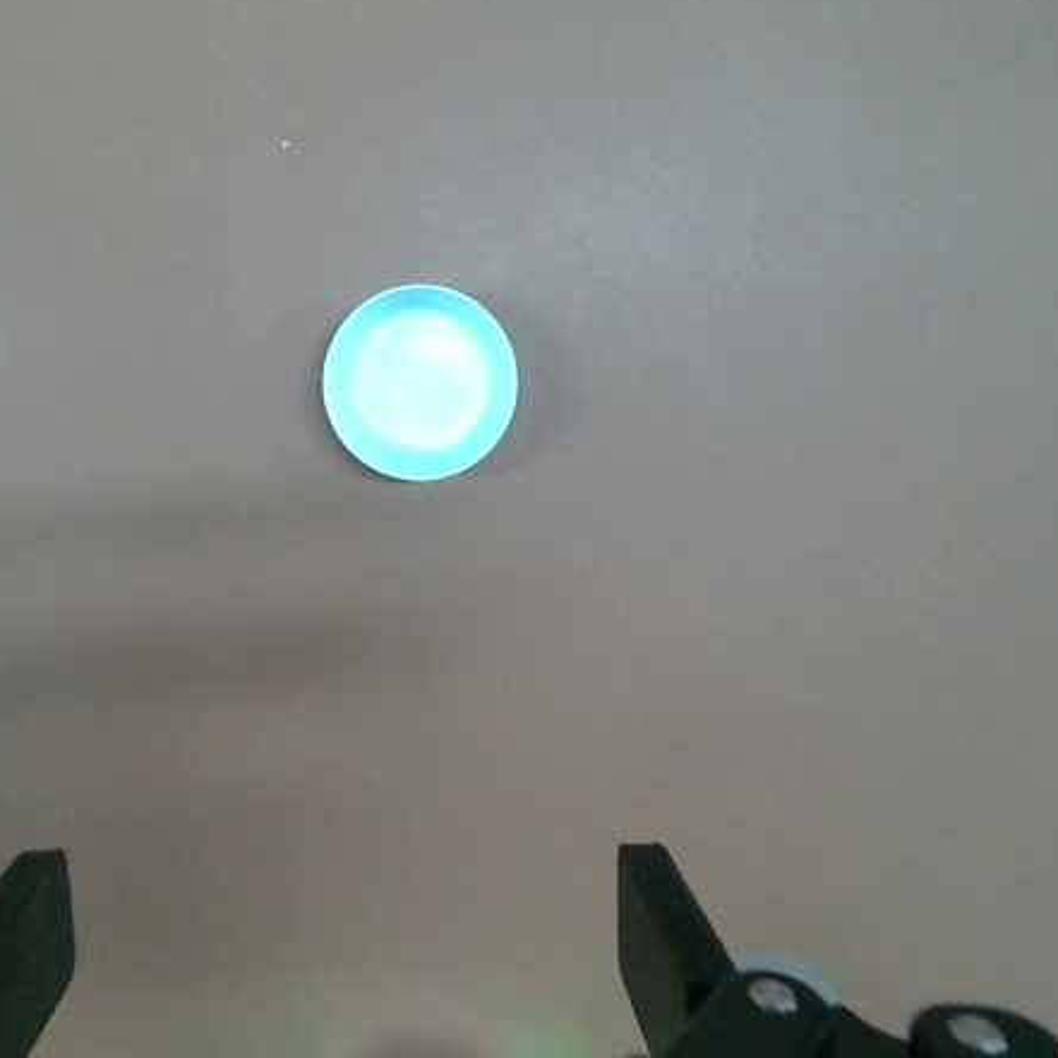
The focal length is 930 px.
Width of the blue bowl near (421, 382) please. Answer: 4.9 inches
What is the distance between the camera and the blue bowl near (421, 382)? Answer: 24.0 inches
